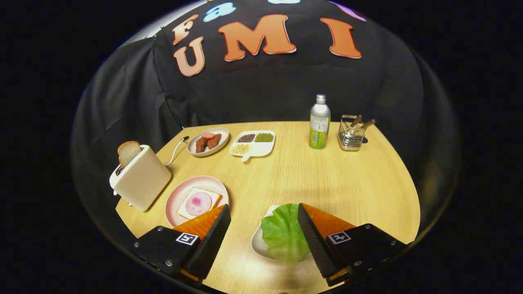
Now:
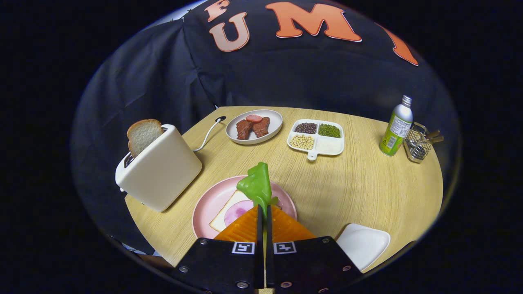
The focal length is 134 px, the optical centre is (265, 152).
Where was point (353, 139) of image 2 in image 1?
[285, 141]
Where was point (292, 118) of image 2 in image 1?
[238, 131]
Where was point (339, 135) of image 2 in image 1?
[271, 140]
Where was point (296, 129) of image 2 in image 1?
[238, 140]
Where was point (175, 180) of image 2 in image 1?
[152, 185]
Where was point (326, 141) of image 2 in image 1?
[259, 146]
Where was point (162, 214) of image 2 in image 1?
[145, 213]
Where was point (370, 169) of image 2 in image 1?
[296, 163]
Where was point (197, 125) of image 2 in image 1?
[167, 145]
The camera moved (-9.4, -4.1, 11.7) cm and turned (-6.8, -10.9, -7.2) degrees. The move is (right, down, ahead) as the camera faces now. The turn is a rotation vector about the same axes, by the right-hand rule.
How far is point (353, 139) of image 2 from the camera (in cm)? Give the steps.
In image 1: (285, 141)
Lens distortion: too large to triangulate
Depth ~ 33.8 cm
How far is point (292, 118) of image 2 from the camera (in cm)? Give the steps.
In image 1: (238, 131)
Lens distortion: too large to triangulate
Depth ~ 49.5 cm
